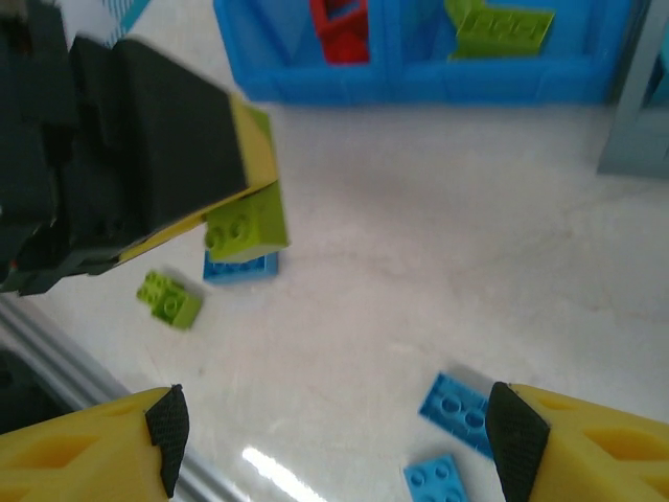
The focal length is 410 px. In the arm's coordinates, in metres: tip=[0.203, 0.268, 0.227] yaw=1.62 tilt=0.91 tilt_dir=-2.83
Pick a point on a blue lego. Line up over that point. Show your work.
Blue lego: pixel (454, 407)
Spot straight below the gripper: (433, 421)
Error right in the picture ≈ 0.013 m
Error up in the picture ≈ 0.008 m
Picture right, in the arm's axes = (cos(yaw), sin(yaw)) = (cos(1.62), sin(1.62)) = (-0.049, 0.999)
Picture up, in the arm's axes = (-sin(yaw), cos(yaw)) = (-0.999, -0.049)
Move = error right × picture right + error up × picture up = 0.013 × (-0.049, 0.999) + 0.008 × (-0.999, -0.049) = (-0.009, 0.013) m
New position = tip + move = (0.203, 0.268) + (-0.009, 0.013) = (0.194, 0.281) m
Length of the move = √((-0.009)² + 0.013²) = 0.016 m
Already lined up (within 0.02 m)? 0.016 < 0.02, so yes
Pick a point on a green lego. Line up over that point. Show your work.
Green lego: pixel (247, 227)
Spot straight below the gripper: (433, 421)
Error right in the picture ≈ -0.051 m
Error up in the picture ≈ 0.073 m
Picture right, in the arm's axes = (cos(yaw), sin(yaw)) = (cos(1.62), sin(1.62)) = (-0.049, 0.999)
Picture up, in the arm's axes = (-sin(yaw), cos(yaw)) = (-0.999, -0.049)
Move = error right × picture right + error up × picture up = -0.051 × (-0.049, 0.999) + 0.073 × (-0.999, -0.049) = (-0.070, -0.055) m
New position = tip + move = (0.203, 0.268) + (-0.070, -0.055) = (0.133, 0.213) m
Length of the move = √((-0.070)² + (-0.055)²) = 0.089 m
Already lined up (within 0.02 m)? 0.089 ≥ 0.02, so no
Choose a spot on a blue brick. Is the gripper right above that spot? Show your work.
Blue brick: pixel (263, 267)
Spot straight below the gripper: (433, 421)
Error right in the picture ≈ -0.131 m
Error up in the picture ≈ 0.125 m
Picture right, in the arm's axes = (cos(yaw), sin(yaw)) = (cos(1.62), sin(1.62)) = (-0.049, 0.999)
Picture up, in the arm's axes = (-sin(yaw), cos(yaw)) = (-0.999, -0.049)
Move = error right × picture right + error up × picture up = -0.131 × (-0.049, 0.999) + 0.125 × (-0.999, -0.049) = (-0.118, -0.137) m
New position = tip + move = (0.203, 0.268) + (-0.118, -0.137) = (0.085, 0.131) m
Length of the move = √((-0.118)² + (-0.137)²) = 0.181 m
Lined up (within 0.02 m)? 0.181 ≥ 0.02, so no
